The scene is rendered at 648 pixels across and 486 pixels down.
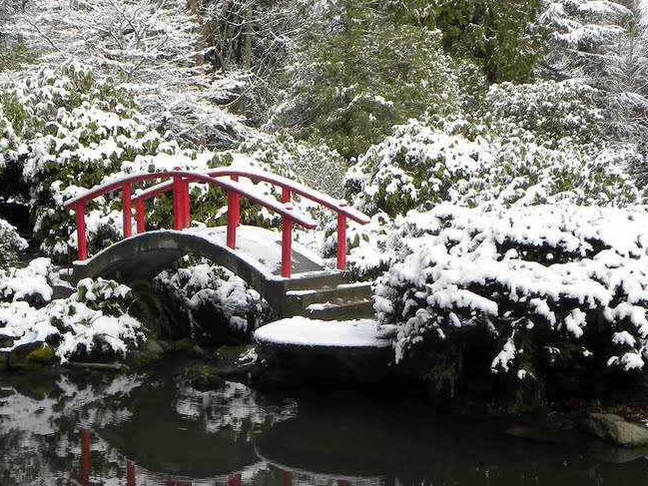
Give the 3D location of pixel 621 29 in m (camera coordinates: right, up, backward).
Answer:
(7.54, 5.41, -23.91)

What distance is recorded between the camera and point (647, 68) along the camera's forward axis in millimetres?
24190

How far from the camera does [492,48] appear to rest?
2327cm

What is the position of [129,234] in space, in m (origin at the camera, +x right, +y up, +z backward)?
(-2.62, 0.12, -12.26)

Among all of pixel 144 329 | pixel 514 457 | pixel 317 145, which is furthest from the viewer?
pixel 317 145

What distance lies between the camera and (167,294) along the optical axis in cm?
1291

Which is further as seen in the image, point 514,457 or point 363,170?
point 363,170

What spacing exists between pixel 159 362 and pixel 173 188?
7.41 feet

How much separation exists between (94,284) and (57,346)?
3.20 ft

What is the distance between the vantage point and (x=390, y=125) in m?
17.9

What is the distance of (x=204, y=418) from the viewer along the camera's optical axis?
912 cm

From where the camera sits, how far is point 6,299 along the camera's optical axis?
39.1ft

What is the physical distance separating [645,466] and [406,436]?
6.74ft

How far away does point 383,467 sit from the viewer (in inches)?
300

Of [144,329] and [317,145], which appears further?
[317,145]

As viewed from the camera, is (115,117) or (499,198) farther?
(115,117)

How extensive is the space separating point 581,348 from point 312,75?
1193cm

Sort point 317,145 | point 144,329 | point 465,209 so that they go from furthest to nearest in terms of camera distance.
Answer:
1. point 317,145
2. point 144,329
3. point 465,209

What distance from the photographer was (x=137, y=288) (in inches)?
493

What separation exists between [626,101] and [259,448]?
17.3 metres

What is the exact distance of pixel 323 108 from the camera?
1875 cm

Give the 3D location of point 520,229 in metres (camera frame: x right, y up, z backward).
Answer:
(1.76, 0.12, -8.32)

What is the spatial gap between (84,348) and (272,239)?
2726 mm
